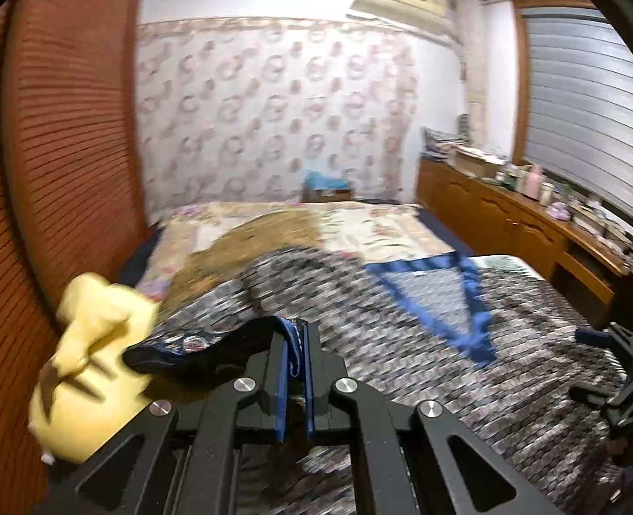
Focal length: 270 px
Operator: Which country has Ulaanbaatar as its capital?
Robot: Ulaanbaatar is the capital of Mongolia.
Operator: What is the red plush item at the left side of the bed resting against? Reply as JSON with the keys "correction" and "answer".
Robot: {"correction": "The plush item is yellow, not red.", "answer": "It is beside the slatted reddish-brown wooden panel."}
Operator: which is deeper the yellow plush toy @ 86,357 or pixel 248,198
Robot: It's pixel 248,198.
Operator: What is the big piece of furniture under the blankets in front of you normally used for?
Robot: It is a bed, which is normally used for sleeping and resting.
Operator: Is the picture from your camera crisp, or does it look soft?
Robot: The picture looks rather soft and slightly blurry, especially in the background.
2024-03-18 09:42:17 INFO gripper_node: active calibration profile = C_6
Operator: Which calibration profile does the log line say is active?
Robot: C_6
